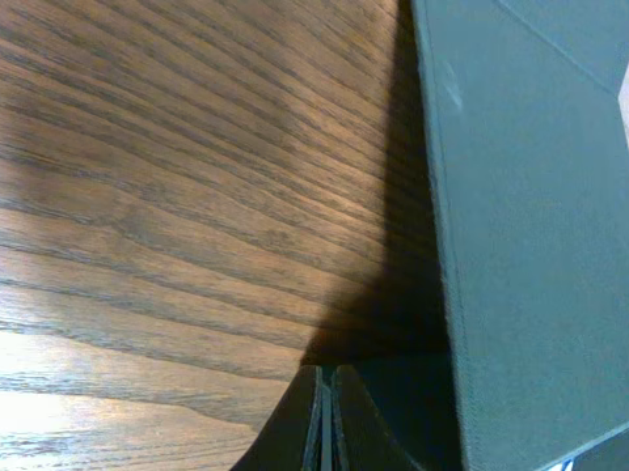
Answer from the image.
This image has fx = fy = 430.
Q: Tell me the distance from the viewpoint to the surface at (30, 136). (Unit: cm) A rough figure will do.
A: 10
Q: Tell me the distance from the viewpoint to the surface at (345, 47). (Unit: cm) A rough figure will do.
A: 15
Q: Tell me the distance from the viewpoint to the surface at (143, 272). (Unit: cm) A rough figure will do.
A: 13
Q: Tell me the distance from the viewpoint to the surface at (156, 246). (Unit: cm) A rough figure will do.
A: 13
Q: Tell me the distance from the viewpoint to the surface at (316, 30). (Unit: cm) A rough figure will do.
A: 14
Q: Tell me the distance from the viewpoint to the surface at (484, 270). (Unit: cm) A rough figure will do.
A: 13
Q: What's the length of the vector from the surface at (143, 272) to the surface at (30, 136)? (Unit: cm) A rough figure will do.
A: 5
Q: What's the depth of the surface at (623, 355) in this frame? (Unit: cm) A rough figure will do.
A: 18
